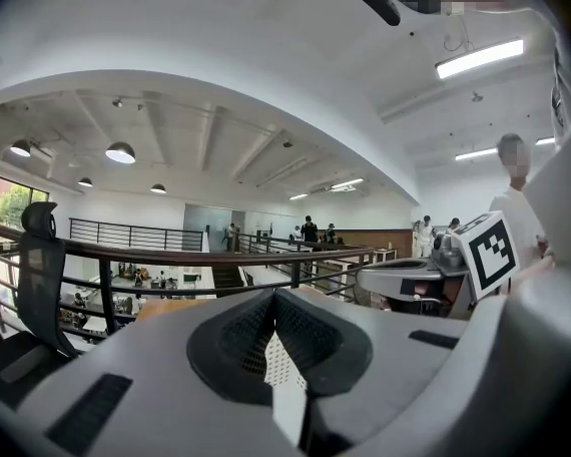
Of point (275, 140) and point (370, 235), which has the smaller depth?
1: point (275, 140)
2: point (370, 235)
1: point (275, 140)

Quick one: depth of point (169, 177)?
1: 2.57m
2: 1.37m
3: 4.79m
3: 4.79m

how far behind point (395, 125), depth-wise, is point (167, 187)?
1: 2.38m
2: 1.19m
1: 2.38m

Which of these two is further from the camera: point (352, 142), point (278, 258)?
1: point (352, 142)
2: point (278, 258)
1: point (352, 142)

